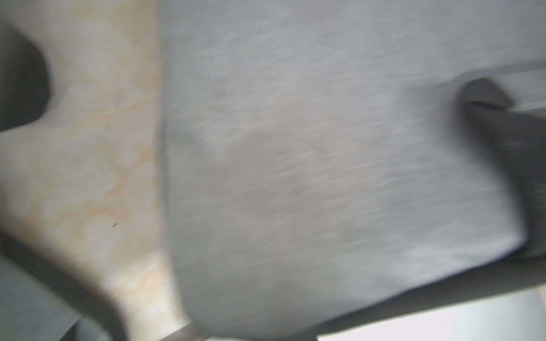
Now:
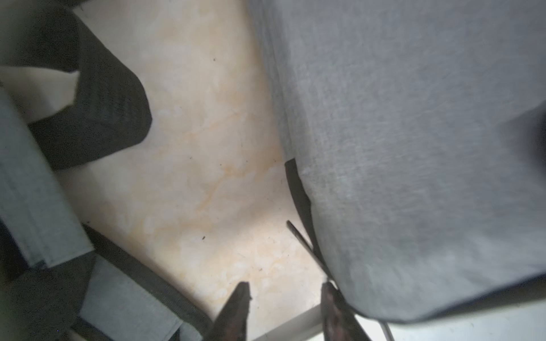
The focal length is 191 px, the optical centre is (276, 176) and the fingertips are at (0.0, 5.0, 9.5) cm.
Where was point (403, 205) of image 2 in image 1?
[277, 170]
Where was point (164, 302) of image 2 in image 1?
[60, 294]
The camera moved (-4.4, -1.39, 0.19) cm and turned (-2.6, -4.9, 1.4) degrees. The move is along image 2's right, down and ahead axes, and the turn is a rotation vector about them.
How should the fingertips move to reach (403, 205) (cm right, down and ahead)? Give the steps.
In image 1: (277, 170)
Lens distortion: small
With the camera's turn undone = (277, 170) rotated by (2.6, 4.9, -1.4) degrees = (293, 161)
Disparity in x = 293 − 403 = -110 px
Pixels from centre = 293 − 276 = 17 px
Depth = (focal length × move right − pixels from centre × move ahead) / disparity = (191 × (-4.4) − 17 × 0.19) / (-110) = (-840.4 − 3.23) / (-110) = -843.63 / (-110) = 7.7 cm
Right of the camera = (x − centre x) × depth / focal length = (403 − 276) × 7.7 / 191 = 5.1 cm
Down from the camera = (y − centre y) × depth / focal length = (205 − 176) × 7.7 / 191 = 1.2 cm
From the fingertips = (right, down, depth) − fingertips = (5.1, 1.2, 7.7) − (0.0, 5.0, 9.5) = (5.1, -3.8, -1.8) cm
Is that point where the fingertips would close? no
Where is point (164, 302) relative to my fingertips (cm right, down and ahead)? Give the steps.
In image 1: (60, 294)
Lens distortion: small
With the camera's turn undone = (60, 294) rotated by (2.6, 4.9, -1.4) degrees = (101, 278)
Disparity in x = 101 − 164 = -63 px
Pixels from centre = 101 − 276 = -175 px
Depth = (focal length × move right − pixels from centre × move ahead) / disparity = (191 × (-4.4) − (-175) × 0.19) / (-63) = (-840.4 − (-33.25)) / (-63) = -807.15 / (-63) = 12.8 cm
Right of the camera ≈ -7.6 cm
Down from the camera ≈ 7.9 cm
From the fingertips = (right, down, depth) − fingertips = (-7.6, 7.9, 12.8) − (0.0, 5.0, 9.5) = (-7.6, 2.9, 3.3) cm
Is that point where the fingertips would close? no
